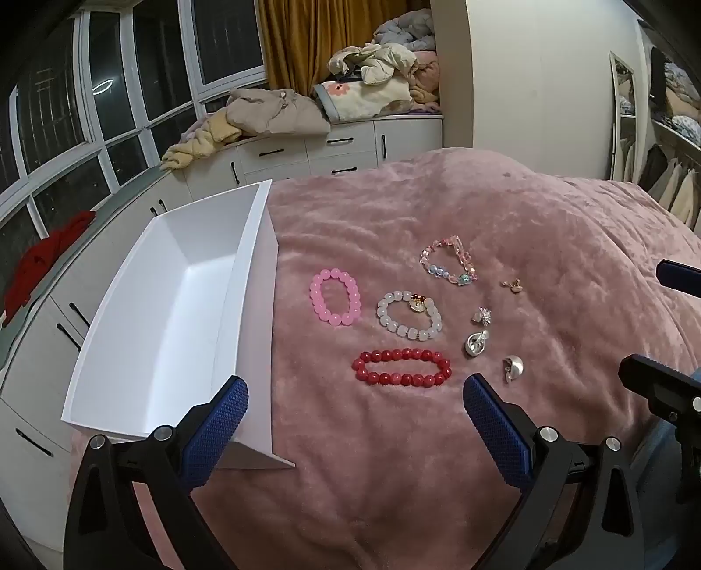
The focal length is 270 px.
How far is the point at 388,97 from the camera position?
3.331 ft

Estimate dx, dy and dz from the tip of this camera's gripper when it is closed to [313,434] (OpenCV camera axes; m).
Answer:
(-0.031, 0.068, 0.061)

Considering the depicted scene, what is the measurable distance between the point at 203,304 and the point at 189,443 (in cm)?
28.7

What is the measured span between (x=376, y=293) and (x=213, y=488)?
0.830 feet

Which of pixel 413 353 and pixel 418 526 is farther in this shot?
pixel 413 353

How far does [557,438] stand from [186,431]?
115 millimetres

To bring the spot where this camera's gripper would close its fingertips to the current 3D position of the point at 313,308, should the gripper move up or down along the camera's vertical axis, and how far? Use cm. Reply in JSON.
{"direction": "up", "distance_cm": 2.9}

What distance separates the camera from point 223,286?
325mm

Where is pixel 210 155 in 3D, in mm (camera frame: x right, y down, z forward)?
(-731, -754, 1089)

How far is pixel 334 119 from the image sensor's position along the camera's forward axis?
1.072m

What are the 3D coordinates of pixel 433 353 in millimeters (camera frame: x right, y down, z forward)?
(73, 47, 236)

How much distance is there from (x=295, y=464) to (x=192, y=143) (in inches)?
60.29

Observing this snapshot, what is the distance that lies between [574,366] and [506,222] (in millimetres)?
211

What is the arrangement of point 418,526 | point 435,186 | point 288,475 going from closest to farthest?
point 418,526
point 288,475
point 435,186

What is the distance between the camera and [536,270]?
0.850 feet

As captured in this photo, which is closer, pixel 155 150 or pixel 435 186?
pixel 435 186

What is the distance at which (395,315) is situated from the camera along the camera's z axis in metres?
0.273

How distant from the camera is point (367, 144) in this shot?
3.953 ft

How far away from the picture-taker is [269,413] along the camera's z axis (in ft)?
0.654

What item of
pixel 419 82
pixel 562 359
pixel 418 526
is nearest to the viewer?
pixel 418 526

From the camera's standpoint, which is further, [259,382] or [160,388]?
[160,388]

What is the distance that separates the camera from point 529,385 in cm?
19.5

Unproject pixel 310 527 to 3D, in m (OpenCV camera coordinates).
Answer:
(-0.031, 0.164, 0.144)

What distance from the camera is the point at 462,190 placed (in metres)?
0.370

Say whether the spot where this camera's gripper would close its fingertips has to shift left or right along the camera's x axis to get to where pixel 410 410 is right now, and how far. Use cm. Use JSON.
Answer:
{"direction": "right", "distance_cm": 4.5}

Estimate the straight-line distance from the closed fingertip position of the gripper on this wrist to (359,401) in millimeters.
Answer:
88

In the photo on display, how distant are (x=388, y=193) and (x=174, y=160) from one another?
1.307 metres
